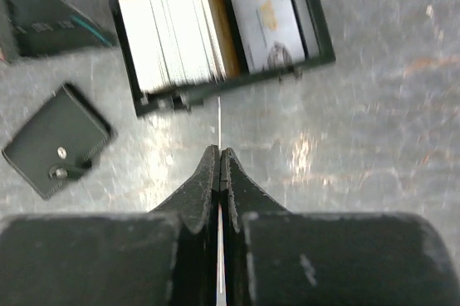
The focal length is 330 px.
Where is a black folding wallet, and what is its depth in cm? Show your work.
Location: (53, 150)
Opposite edges: (23, 176), (94, 109)
Size in pixels = sqrt((94 - 23)^2 + (176 - 109)^2) = 98 px
Actual size: about 10.6 cm
Distance from the camera = focal length * actual size / size in pixels = 330 * 10.6 / 98 = 35.7 cm
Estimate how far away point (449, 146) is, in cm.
30.0
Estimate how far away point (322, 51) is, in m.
0.238
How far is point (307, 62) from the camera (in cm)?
24.1
